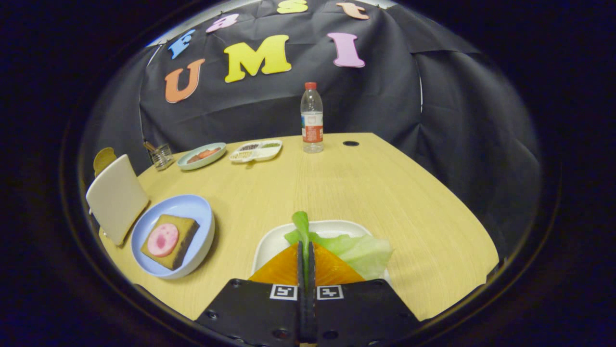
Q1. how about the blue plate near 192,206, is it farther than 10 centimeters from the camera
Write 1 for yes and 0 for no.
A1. 1

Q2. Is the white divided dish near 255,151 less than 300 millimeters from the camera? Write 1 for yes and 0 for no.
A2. 0

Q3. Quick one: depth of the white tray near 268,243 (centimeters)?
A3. 18.3 centimeters

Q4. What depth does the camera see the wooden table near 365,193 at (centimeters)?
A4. 28.4 centimeters

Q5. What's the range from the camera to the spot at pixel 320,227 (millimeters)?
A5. 204 millimeters

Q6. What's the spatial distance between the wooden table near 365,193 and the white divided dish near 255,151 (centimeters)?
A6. 37.8 centimeters

